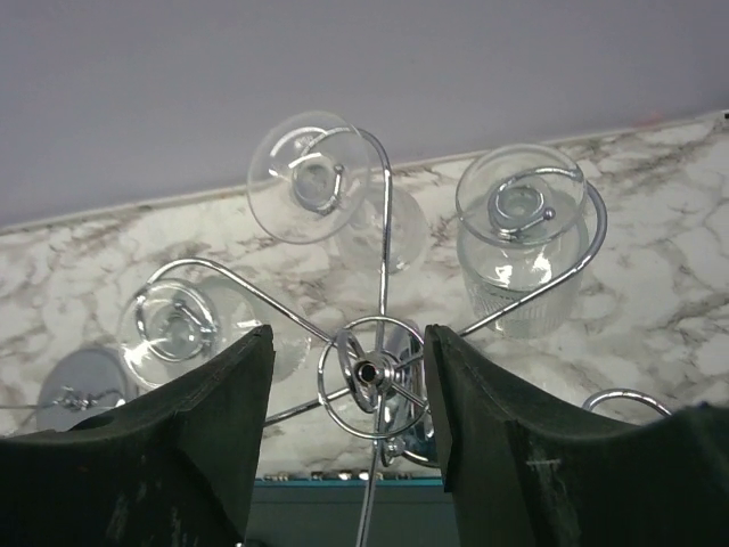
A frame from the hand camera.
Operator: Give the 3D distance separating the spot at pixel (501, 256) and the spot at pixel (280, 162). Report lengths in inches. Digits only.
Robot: 4.8
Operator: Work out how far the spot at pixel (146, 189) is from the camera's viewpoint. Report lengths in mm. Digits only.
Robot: 665
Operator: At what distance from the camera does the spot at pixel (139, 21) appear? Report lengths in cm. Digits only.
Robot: 38.7
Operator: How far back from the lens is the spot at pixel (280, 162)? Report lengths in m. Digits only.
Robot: 0.231
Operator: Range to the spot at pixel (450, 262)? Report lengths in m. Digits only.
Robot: 0.548
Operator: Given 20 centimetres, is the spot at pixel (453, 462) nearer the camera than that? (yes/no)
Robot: yes
